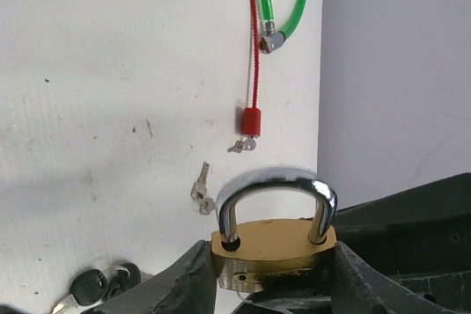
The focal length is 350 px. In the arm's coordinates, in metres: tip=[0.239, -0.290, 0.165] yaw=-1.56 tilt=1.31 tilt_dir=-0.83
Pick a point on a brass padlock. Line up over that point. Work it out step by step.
Brass padlock: pixel (255, 254)
Spot straight below the gripper: (42, 220)
Offset right in the image ≈ -0.020 m (measured in the arm's xy plane; from this camera angle, the point appears right of the landing spot)
Offset up in the image ≈ 0.003 m
Image right, in the arm's axes = (cos(yaw), sin(yaw)) = (cos(-1.56), sin(-1.56)) = (0.011, -1.000)
Image up, in the arm's axes = (-sin(yaw), cos(yaw)) = (1.000, 0.011)
Move = offset right × image right + offset up × image up = -0.020 × (0.011, -1.000) + 0.003 × (1.000, 0.011) = (0.003, 0.020) m
New position = tip + move = (0.239, -0.290) + (0.003, 0.020) = (0.242, -0.270) m
Length of the move = √(0.003² + 0.020²) = 0.02022 m
Lined up before the move (within 0.02 m)? 0.02022 ≥ 0.02, so no
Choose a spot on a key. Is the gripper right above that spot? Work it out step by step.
Key: pixel (199, 188)
Spot straight below the gripper: (42, 220)
Offset right in the image ≈ 0.155 m
Offset up in the image ≈ 0.001 m
Image right, in the arm's axes = (cos(yaw), sin(yaw)) = (cos(-1.56), sin(-1.56)) = (0.011, -1.000)
Image up, in the arm's axes = (-sin(yaw), cos(yaw)) = (1.000, 0.011)
Move = offset right × image right + offset up × image up = 0.155 × (0.011, -1.000) + 0.001 × (1.000, 0.011) = (0.003, -0.155) m
New position = tip + move = (0.239, -0.290) + (0.003, -0.155) = (0.242, -0.445) m
Length of the move = √(0.003² + (-0.155)²) = 0.155 m
Lined up (within 0.02 m)? 0.155 ≥ 0.02, so no
